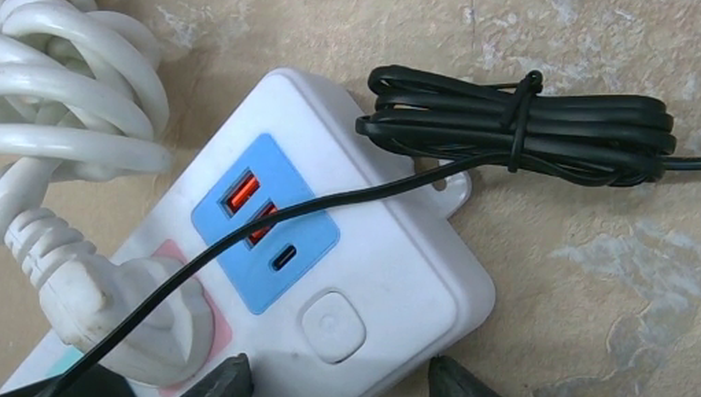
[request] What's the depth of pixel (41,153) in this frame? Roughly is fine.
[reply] 15 cm
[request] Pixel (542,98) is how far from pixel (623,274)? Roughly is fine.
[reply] 5 cm
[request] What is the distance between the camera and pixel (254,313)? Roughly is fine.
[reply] 15 cm
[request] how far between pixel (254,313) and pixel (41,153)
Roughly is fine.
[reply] 7 cm
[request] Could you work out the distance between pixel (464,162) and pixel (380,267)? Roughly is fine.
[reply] 3 cm
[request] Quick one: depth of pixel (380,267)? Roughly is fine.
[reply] 13 cm
